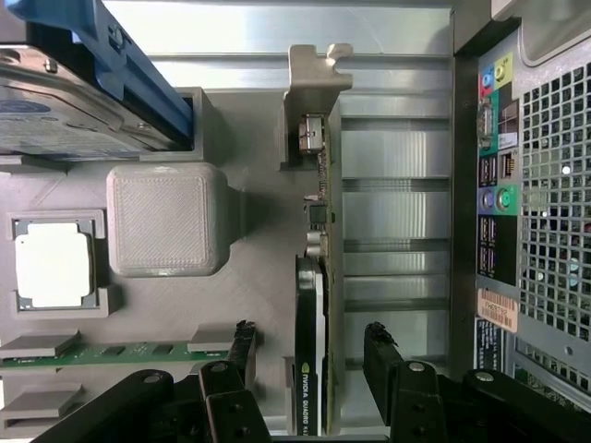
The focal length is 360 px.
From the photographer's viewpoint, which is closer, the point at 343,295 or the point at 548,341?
the point at 548,341

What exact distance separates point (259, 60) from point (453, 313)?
20.2 cm

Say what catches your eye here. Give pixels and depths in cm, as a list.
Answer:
- silvery bracket (316, 83): 11.0 cm
- gpu (311, 287): 15.7 cm

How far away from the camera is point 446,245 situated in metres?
0.240

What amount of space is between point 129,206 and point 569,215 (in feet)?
0.554

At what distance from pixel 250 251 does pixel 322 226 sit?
0.280 ft

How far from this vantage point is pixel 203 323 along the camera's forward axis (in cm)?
23.3

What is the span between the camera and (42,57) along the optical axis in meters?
0.081

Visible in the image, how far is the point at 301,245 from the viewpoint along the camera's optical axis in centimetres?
23.3

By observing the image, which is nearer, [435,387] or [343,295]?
[435,387]

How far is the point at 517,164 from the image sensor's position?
7.25 inches

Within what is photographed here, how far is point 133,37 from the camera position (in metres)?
0.229

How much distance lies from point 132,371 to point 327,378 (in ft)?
0.458

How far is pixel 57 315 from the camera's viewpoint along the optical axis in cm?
21.6

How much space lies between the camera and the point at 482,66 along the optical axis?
21.3cm

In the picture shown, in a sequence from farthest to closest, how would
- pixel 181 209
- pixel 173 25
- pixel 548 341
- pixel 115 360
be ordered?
pixel 173 25 → pixel 115 360 → pixel 548 341 → pixel 181 209

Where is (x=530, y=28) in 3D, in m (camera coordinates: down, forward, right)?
(-0.098, 0.178, 0.117)

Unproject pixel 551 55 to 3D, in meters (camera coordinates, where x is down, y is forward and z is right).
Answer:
(-0.076, 0.161, 0.115)
